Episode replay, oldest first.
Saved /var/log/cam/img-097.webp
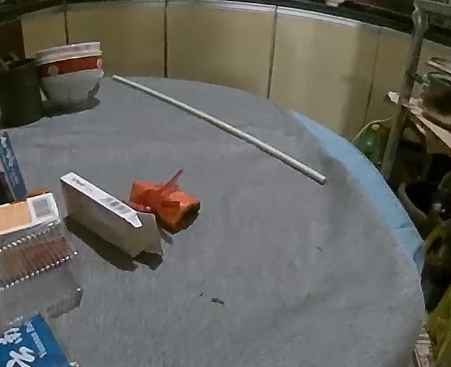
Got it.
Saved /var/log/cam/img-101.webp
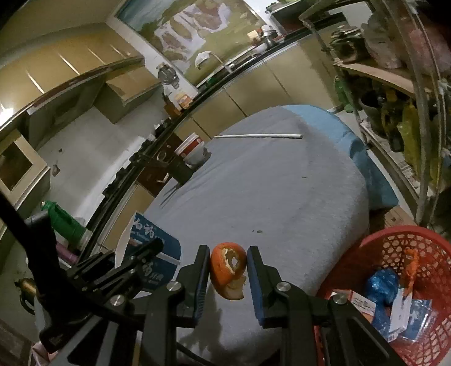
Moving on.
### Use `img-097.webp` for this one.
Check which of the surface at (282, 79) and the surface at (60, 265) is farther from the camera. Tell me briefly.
The surface at (282, 79), it's more distant.

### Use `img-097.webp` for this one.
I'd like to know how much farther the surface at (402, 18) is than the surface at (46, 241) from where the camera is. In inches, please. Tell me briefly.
It's 49.8 inches deeper.

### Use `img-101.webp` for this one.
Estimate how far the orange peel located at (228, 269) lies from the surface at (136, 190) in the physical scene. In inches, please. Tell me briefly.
Straight line: 40.2 inches.

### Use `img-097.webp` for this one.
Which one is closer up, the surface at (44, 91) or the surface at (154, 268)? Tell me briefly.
I'd say the surface at (154, 268).

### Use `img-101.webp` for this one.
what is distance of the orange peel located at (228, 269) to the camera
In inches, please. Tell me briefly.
Around 3.9 inches.

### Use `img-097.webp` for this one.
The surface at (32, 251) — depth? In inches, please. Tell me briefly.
Approximately 12.3 inches.

